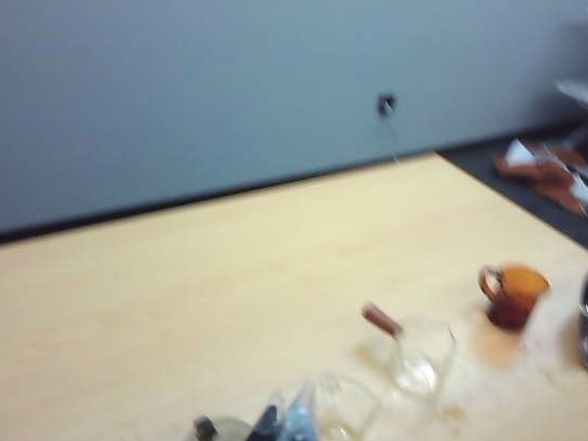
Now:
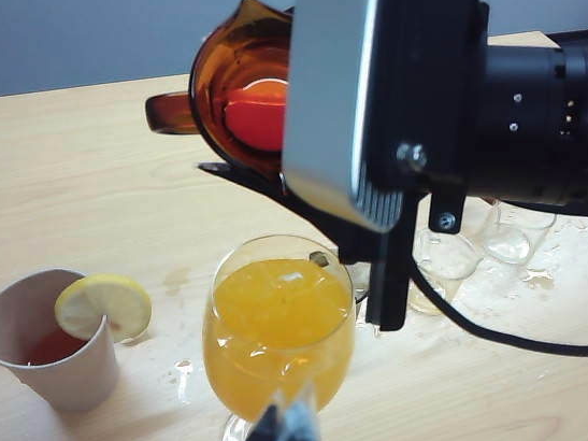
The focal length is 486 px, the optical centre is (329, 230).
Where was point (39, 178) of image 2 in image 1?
out of view
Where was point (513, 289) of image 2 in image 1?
[425, 427]
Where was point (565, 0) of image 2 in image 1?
[468, 113]
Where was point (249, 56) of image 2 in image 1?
moved
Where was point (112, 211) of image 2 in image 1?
out of view
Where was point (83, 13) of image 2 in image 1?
[1, 163]
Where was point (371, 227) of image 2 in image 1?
moved
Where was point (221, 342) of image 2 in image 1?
out of view
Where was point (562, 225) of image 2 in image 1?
[469, 346]
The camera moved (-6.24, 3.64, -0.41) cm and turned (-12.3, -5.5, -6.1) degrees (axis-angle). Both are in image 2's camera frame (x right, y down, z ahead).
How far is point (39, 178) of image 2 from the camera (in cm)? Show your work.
In image 1: out of view, so can't triangulate
Depth ≈ 52.0 cm
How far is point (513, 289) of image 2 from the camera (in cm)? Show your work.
In image 1: (425, 427)
Lens distortion: small
With the camera's turn undone = (425, 427) rotated by (12.3, 5.5, 6.1) degrees = (452, 327)
Shift in x = 452 - 513 = -61 px
Pixels from centre = 452 - 329 = 123 px
Depth = (focal length · move right - pixels from centre · move ahead) / shift = (486 · (-6.24) - 123 · (-0.41)) / (-61) = (-3032.64 - (-50.43)) / (-61) = -2982.21 / (-61) = 48.9 cm
